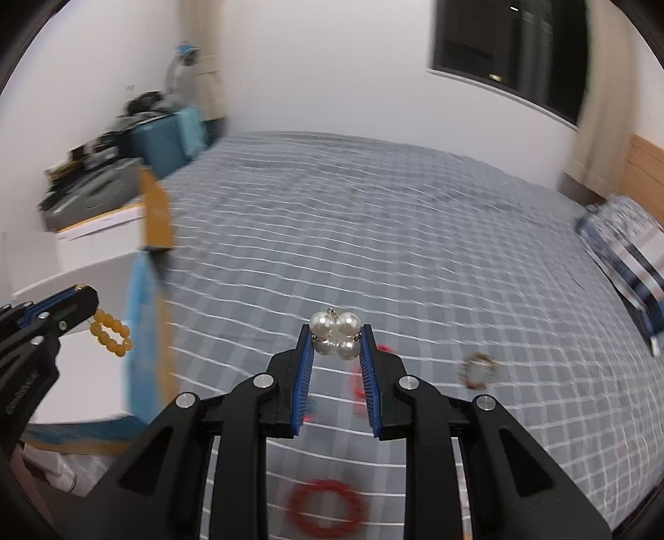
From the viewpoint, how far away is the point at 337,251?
502mm

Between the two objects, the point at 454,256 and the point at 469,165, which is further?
the point at 469,165

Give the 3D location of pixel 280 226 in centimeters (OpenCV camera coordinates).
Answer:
(-13.2, -10.0, 56.6)

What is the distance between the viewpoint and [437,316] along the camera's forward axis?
0.379 meters

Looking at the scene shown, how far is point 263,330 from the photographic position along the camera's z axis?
0.335 metres

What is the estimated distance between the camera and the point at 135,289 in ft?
0.730

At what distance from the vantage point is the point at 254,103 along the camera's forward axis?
0.984 m

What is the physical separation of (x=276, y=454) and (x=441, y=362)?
0.240 meters

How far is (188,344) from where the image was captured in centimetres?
30.0

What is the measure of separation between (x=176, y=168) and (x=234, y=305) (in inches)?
35.22

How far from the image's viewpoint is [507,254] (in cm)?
55.6

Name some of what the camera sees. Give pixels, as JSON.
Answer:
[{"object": "brownish bracelet", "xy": [477, 370]}]

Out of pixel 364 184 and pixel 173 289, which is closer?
pixel 173 289

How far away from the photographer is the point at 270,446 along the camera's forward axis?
223 mm

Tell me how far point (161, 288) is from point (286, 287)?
229 mm

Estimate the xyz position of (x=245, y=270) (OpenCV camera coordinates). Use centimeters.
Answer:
(-16.4, 0.0, 42.9)

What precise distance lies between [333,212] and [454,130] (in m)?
0.735

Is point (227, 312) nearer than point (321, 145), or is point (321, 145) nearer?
point (227, 312)
